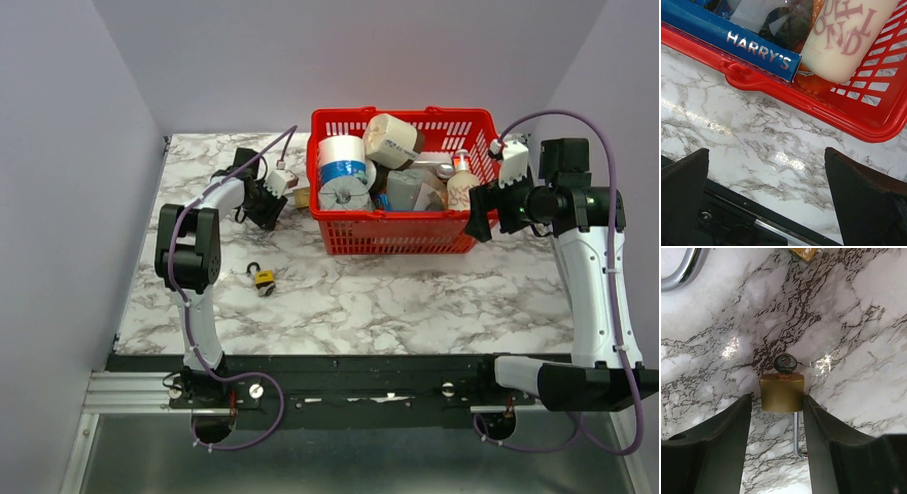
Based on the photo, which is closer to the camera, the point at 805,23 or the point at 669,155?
the point at 805,23

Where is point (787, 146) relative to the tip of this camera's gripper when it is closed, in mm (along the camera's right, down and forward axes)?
(21, 28, 272)

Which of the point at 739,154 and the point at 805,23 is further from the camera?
the point at 739,154

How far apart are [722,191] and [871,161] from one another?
1.071 feet

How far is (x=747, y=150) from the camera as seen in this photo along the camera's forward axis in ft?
1.39

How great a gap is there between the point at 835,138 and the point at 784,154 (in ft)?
0.36

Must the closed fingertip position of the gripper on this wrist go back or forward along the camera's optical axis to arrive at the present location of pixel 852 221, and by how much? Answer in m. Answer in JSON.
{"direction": "back", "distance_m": 0.052}

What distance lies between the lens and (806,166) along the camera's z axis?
426mm

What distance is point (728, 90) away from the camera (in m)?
0.41

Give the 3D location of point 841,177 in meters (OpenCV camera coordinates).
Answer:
(0.031, 0.030, 0.111)

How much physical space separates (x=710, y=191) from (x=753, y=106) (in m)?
0.22

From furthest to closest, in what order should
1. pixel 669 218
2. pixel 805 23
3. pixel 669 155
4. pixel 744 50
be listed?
pixel 669 155
pixel 805 23
pixel 744 50
pixel 669 218

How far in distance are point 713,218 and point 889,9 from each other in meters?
0.48

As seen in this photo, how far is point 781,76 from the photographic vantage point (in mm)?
225

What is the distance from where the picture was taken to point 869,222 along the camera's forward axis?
0.262ft

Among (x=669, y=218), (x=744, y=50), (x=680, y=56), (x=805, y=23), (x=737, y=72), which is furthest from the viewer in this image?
(x=680, y=56)

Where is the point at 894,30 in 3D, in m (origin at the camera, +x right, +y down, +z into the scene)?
(0.130, -0.109, 0.241)

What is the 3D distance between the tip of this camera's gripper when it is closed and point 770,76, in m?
0.07

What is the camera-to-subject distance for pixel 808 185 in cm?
43.1

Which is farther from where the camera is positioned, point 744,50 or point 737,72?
point 744,50

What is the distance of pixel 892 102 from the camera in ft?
0.59

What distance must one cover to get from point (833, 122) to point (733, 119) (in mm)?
284

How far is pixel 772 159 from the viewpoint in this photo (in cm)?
42.5

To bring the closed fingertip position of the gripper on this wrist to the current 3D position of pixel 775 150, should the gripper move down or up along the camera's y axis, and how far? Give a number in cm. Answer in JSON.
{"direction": "down", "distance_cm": 3.8}

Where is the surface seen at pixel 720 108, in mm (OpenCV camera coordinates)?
(-131, -29, 412)

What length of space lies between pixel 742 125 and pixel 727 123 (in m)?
0.03

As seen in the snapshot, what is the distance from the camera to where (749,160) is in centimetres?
42.5
